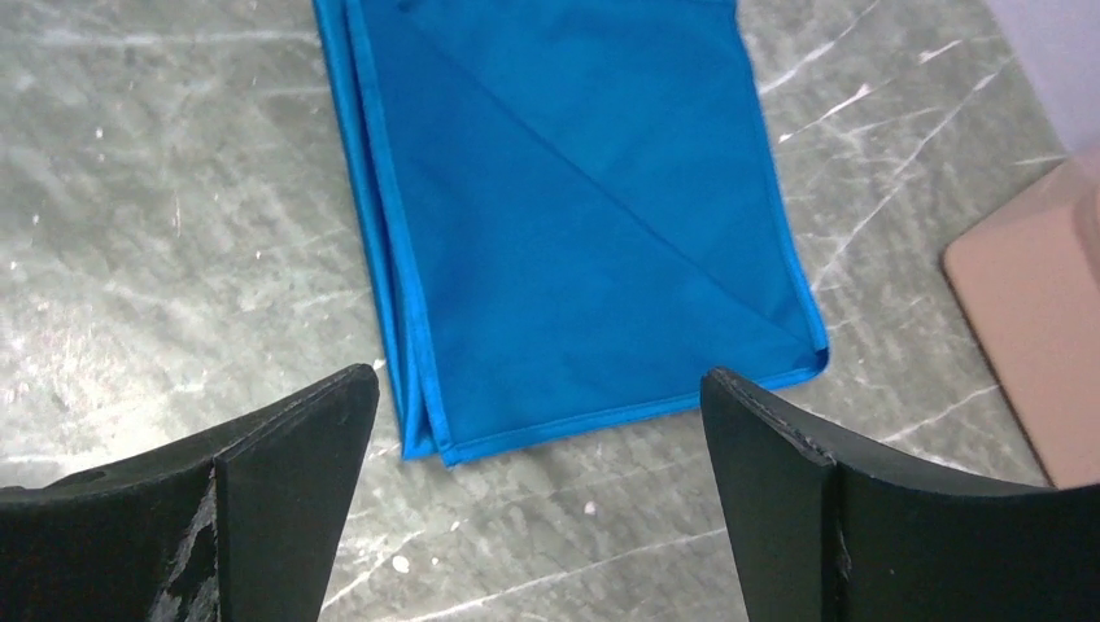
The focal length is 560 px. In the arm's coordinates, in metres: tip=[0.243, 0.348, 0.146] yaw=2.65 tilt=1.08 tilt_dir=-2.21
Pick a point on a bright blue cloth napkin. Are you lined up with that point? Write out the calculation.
Bright blue cloth napkin: at (585, 272)
Where the gripper would land if lowered straight down: (475, 395)
Offset right in the picture ~ 0.057 m
Offset up in the picture ~ 0.066 m
Picture right, in the arm's axes = (cos(yaw), sin(yaw)) = (cos(2.65), sin(2.65)) = (-0.882, 0.472)
Picture up, in the arm's axes = (-sin(yaw), cos(yaw)) = (-0.472, -0.882)
Move = offset right * picture right + offset up * picture up = 0.057 * (-0.882, 0.472) + 0.066 * (-0.472, -0.882) = (-0.081, -0.031) m
New position = tip + move = (0.243, 0.348) + (-0.081, -0.031) = (0.162, 0.317) m
Distance to move = sqrt((-0.081)**2 + (-0.031)**2) = 0.087 m
Lined up (within 0.02 m)? 0.087 >= 0.02, so no
